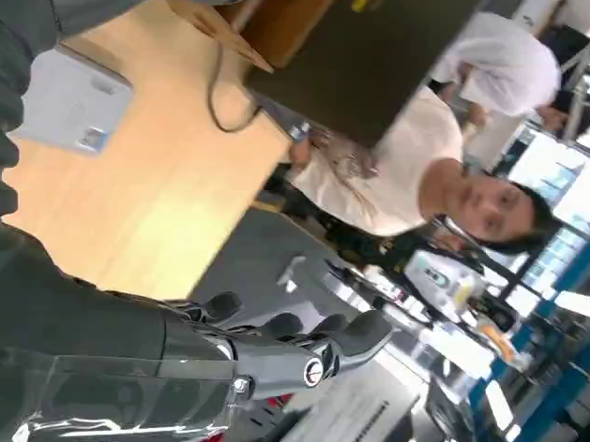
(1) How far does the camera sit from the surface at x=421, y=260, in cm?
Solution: About 220 centimeters.
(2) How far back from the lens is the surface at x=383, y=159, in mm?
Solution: It's roughly 1070 millimeters from the lens.
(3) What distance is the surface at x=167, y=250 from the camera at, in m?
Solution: Depth: 0.70 meters.
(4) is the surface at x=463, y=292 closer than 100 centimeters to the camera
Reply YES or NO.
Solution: NO
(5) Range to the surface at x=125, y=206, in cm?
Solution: Its depth is about 55 centimeters.
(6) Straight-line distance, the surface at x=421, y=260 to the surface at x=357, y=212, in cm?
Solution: Straight line: 123 centimeters.
